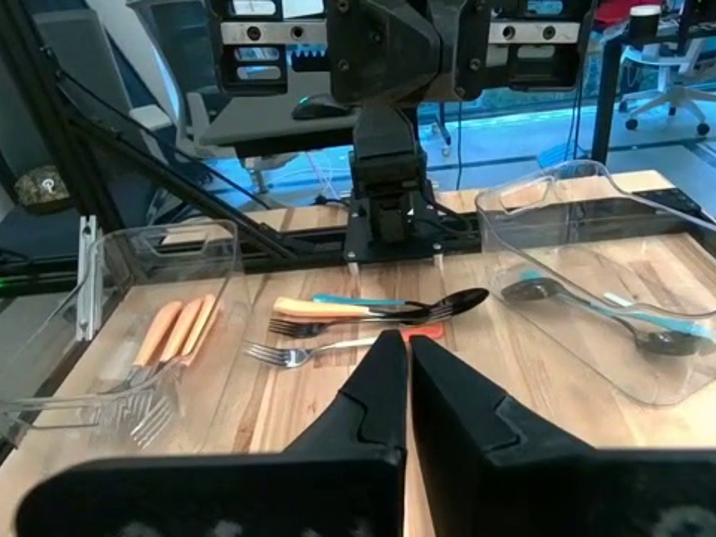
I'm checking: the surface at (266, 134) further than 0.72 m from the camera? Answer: Yes.
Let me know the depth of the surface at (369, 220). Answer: 0.629 m.
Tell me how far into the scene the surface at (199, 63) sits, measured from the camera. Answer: 2.019 m.
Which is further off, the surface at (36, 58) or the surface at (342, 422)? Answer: The surface at (36, 58).
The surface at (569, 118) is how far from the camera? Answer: 3.240 m.
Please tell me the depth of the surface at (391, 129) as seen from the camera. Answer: 0.546 m.
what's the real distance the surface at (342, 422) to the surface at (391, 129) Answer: 0.515 m.
